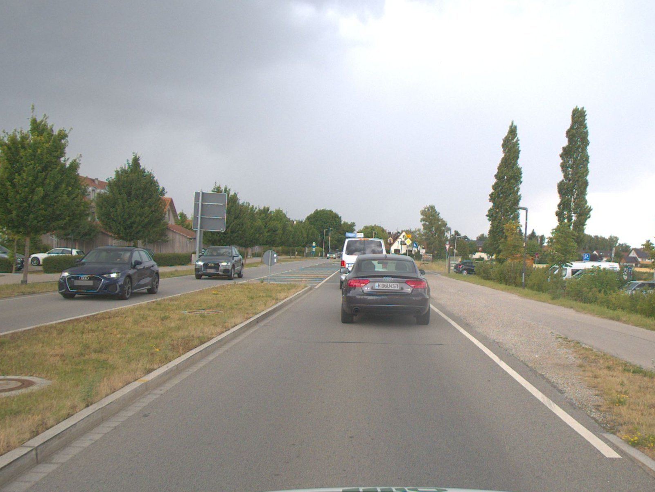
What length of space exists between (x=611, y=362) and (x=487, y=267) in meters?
45.5

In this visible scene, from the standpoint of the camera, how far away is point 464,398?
6.89 m

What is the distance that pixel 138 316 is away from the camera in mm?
13359

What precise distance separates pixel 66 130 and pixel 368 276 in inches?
843

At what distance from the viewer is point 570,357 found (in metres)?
10.2

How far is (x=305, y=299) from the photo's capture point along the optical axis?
20237mm

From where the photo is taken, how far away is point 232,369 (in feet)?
27.2

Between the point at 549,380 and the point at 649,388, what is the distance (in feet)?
3.97

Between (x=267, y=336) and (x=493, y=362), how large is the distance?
13.4ft

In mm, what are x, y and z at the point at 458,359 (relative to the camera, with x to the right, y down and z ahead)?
(1861, 1532, 9302)

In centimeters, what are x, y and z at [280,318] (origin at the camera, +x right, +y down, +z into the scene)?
(-102, 150, 1448)

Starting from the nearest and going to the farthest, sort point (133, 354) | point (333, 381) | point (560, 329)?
point (333, 381), point (133, 354), point (560, 329)

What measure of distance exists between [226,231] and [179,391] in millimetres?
56695

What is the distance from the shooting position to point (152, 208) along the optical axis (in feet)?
132

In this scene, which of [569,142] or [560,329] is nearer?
[560,329]

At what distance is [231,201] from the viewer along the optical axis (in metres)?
63.9

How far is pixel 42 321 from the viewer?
13.4 m

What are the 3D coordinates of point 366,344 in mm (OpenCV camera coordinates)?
(619, 1500, 10542)

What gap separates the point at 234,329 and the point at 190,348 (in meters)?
2.31

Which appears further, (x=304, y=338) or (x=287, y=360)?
(x=304, y=338)

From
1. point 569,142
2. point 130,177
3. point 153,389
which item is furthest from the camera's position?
point 569,142

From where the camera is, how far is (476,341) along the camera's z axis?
435 inches
